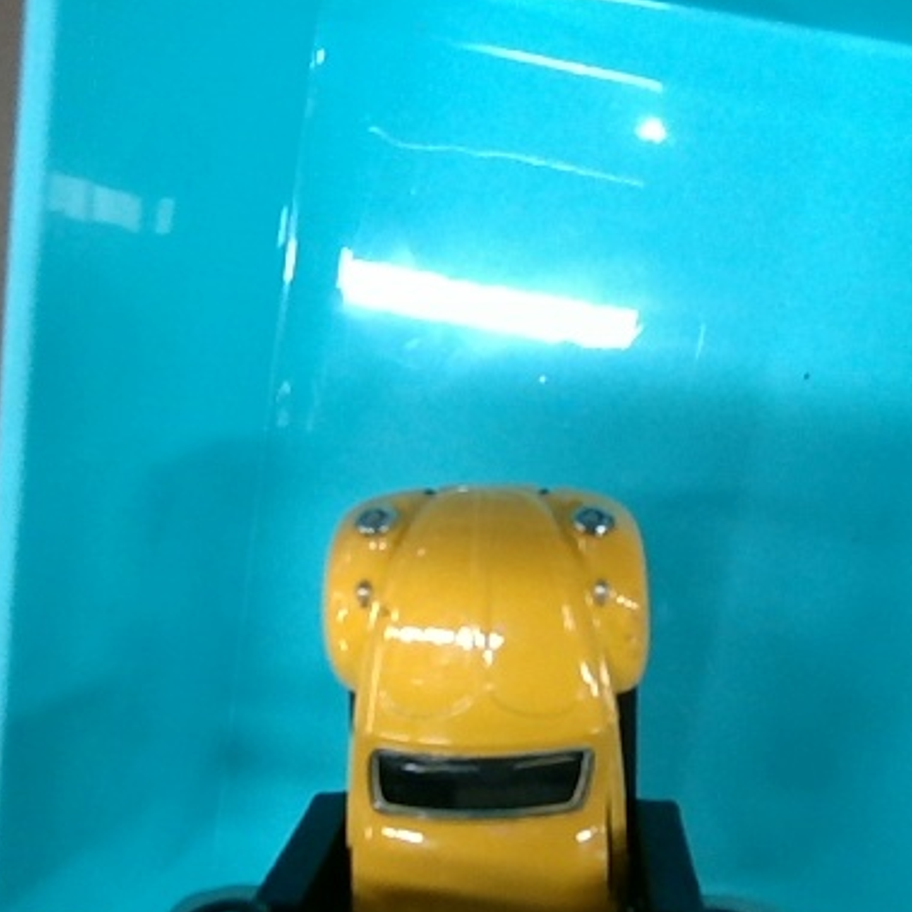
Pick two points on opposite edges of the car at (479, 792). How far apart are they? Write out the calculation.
True size ≈ 3.9 cm
Opposite edges: (349, 792), (627, 792)
Size in pixels = 627 - 349 = 278 px
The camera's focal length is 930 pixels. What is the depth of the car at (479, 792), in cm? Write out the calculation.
Depth = focal length * true size / size in pixels = 930 * 3.9 / 278 = 13.0 cm
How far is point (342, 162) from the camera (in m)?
0.239
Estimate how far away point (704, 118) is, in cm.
23.4
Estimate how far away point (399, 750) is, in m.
0.129
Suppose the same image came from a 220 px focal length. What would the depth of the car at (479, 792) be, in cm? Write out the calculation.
Depth = focal length * true size / size in pixels = 220 * 3.9 / 278 = 3.1 cm
